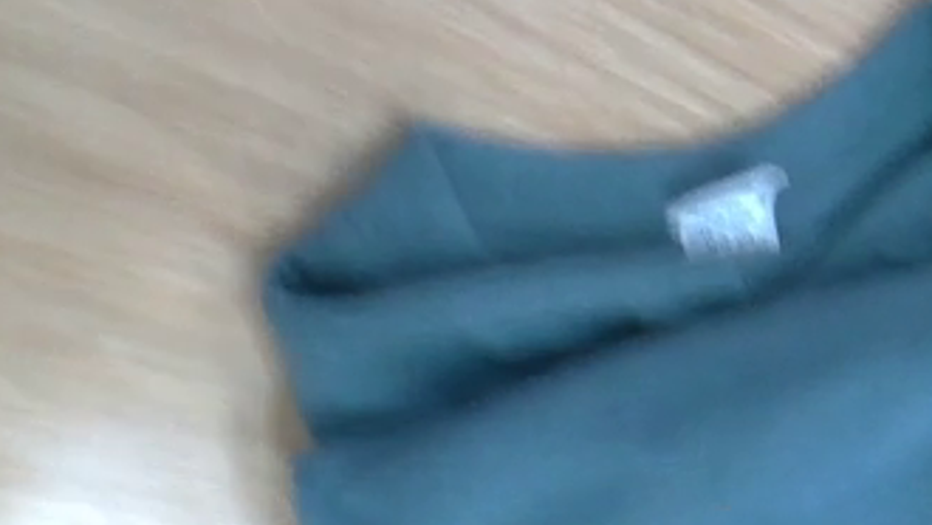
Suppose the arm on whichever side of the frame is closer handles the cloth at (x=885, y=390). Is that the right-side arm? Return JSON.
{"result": "yes"}

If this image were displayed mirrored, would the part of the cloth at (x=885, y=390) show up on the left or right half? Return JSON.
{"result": "left"}

